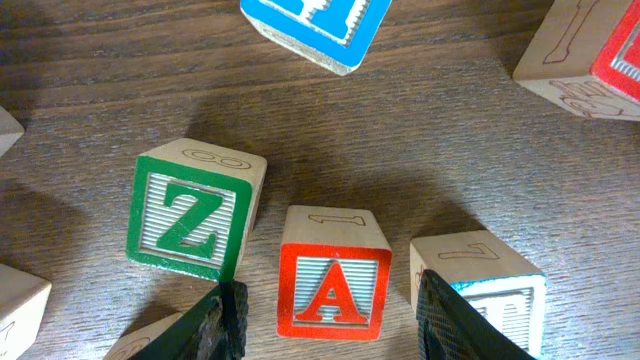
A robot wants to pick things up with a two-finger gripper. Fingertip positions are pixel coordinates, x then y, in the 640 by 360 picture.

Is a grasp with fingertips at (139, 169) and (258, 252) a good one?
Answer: Yes

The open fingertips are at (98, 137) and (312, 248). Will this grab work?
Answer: No

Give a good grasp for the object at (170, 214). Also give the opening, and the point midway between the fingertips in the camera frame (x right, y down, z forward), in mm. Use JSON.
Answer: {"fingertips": [[202, 298], [221, 74]], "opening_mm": 78, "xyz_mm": [-37, 5, 108]}

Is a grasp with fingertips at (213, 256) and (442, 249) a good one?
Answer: No

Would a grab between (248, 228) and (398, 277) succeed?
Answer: No

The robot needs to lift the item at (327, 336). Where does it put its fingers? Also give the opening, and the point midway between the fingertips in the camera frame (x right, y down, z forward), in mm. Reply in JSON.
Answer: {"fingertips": [[264, 333], [369, 147]], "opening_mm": 79, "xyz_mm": [-3, 23, 113]}

